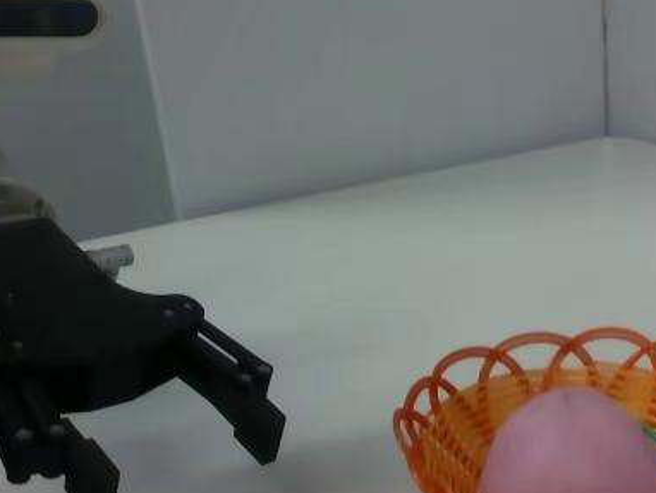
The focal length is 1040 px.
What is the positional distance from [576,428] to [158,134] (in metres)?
0.550

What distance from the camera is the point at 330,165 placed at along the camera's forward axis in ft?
2.754

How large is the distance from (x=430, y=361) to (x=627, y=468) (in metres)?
0.211

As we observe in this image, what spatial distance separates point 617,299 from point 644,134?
336 mm

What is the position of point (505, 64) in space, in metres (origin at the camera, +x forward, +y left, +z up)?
(0.854, -0.145, 0.148)

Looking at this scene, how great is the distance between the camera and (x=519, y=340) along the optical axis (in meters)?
0.424

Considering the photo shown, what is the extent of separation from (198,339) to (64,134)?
737 mm

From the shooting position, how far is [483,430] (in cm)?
40.0

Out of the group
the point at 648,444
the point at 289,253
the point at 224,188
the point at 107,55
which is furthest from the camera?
the point at 107,55

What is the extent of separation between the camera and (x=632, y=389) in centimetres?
39.4

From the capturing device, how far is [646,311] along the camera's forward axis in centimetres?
53.5

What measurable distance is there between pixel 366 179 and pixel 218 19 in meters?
0.176

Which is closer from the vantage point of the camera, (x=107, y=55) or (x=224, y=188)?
(x=224, y=188)

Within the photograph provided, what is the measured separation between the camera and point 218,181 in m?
0.817

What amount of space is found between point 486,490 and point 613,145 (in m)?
0.600

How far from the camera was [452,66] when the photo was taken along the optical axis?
842 mm

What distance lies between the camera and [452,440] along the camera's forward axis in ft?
1.289

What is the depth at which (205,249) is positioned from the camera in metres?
0.742

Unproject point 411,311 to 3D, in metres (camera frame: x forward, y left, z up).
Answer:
(0.577, -0.046, -0.036)

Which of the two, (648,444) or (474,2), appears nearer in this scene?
(648,444)

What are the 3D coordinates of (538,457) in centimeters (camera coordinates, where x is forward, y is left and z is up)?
(31.1, -6.2, -6.3)

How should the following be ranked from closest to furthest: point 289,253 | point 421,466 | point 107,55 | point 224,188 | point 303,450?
1. point 421,466
2. point 303,450
3. point 289,253
4. point 224,188
5. point 107,55

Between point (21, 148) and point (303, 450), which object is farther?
point (21, 148)
